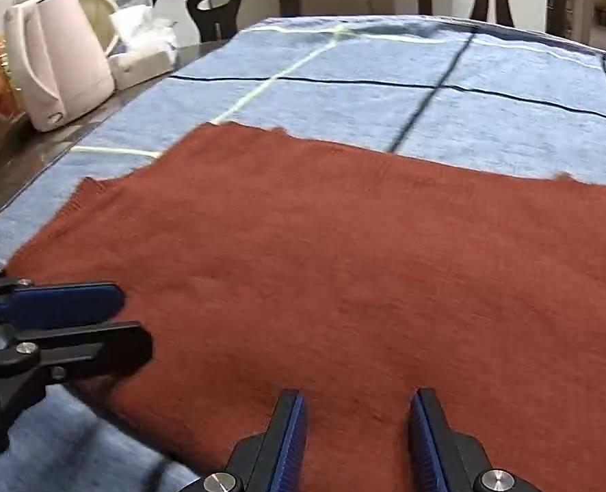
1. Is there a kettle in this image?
Yes.
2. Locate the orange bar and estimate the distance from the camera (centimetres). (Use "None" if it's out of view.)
None
